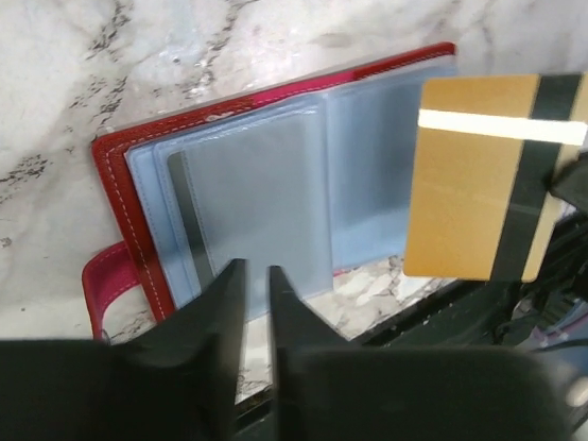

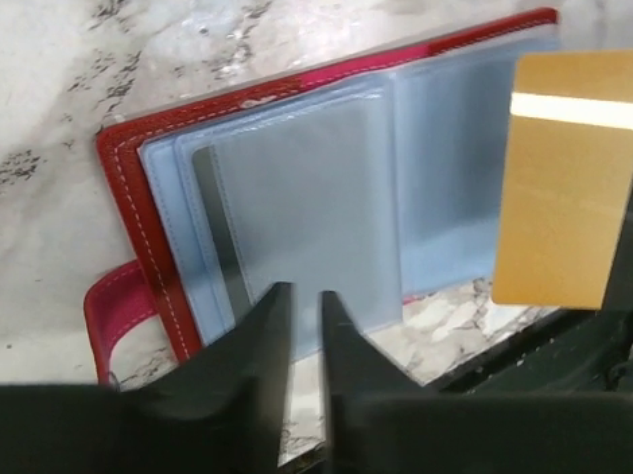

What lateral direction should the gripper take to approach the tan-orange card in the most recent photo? right
